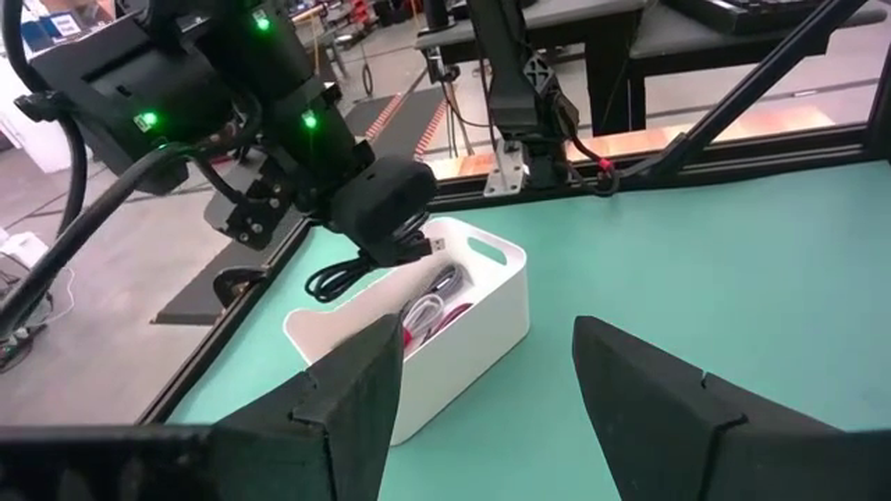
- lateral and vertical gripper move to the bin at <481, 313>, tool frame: Right: 0.01 m; down: 0.11 m.
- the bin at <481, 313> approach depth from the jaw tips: 0.23 m.
